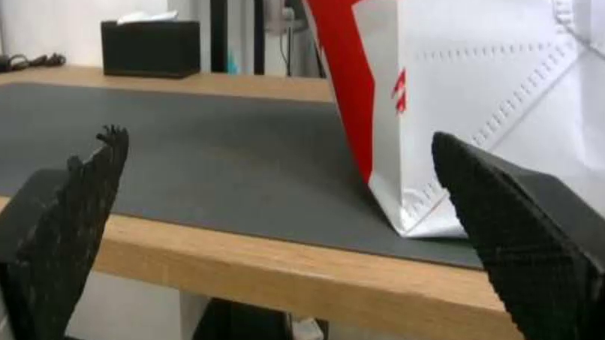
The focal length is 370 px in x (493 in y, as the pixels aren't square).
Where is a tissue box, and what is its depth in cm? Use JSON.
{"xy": [142, 48], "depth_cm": 83.3}
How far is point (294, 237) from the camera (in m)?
0.274
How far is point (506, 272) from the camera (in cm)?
9.2
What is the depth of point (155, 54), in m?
0.831
